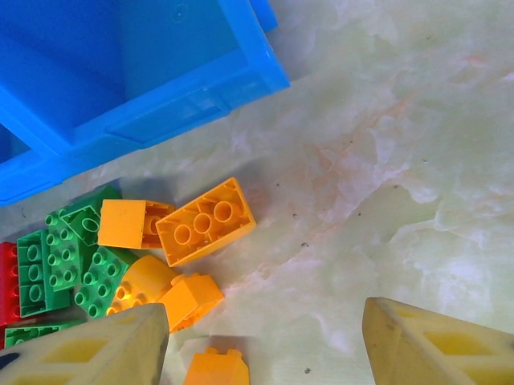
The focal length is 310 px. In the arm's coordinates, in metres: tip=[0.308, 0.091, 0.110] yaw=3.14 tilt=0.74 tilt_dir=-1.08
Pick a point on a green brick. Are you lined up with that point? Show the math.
Green brick: at (111, 262)
Going straight down, the gripper lands at: (331, 285)
Gap right in the picture ≈ -0.149 m
Gap up in the picture ≈ 0.016 m
Picture right, in the arm's axes = (cos(yaw), sin(yaw)) = (cos(3.14), sin(3.14)) = (-1.000, 0.002)
Picture up, in the arm's axes = (-sin(yaw), cos(yaw)) = (-0.002, -1.000)
Move = gap right × picture right + gap up × picture up = -0.149 × (-1.000, 0.002) + 0.016 × (-0.002, -1.000) = (0.149, -0.016) m
Goal = tip + move = (0.308, 0.091) + (0.149, -0.016) = (0.457, 0.075) m
Length of the move = √(0.149² + (-0.016)²) = 0.150 m
Lined up (within 0.02 m)? 0.150 ≥ 0.02, so no
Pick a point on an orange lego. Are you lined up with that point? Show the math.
Orange lego: at (218, 216)
Going straight down, the gripper lands at: (331, 285)
Gap right in the picture ≈ -0.061 m
Gap up in the picture ≈ 0.042 m
Picture right, in the arm's axes = (cos(yaw), sin(yaw)) = (cos(3.14), sin(3.14)) = (-1.000, 0.002)
Picture up, in the arm's axes = (-sin(yaw), cos(yaw)) = (-0.002, -1.000)
Move = gap right × picture right + gap up × picture up = -0.061 × (-1.000, 0.002) + 0.042 × (-0.002, -1.000) = (0.061, -0.042) m
Goal = tip + move = (0.308, 0.091) + (0.061, -0.042) = (0.369, 0.049) m
Length of the move = √(0.061² + (-0.042)²) = 0.074 m
Lined up (within 0.02 m)? 0.074 ≥ 0.02, so no
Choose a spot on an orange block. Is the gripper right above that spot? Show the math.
Orange block: at (211, 368)
Going straight down, the gripper lands at: (331, 285)
Gap right in the picture ≈ -0.069 m
Gap up in the picture ≈ -0.046 m
Picture right, in the arm's axes = (cos(yaw), sin(yaw)) = (cos(3.14), sin(3.14)) = (-1.000, 0.002)
Picture up, in the arm's axes = (-sin(yaw), cos(yaw)) = (-0.002, -1.000)
Move = gap right × picture right + gap up × picture up = -0.069 × (-1.000, 0.002) + (-0.046) × (-0.002, -1.000) = (0.069, 0.046) m
Goal = tip + move = (0.308, 0.091) + (0.069, 0.046) = (0.377, 0.137) m
Length of the move = √(0.069² + 0.046²) = 0.083 m
Lined up (within 0.02 m)? 0.083 ≥ 0.02, so no
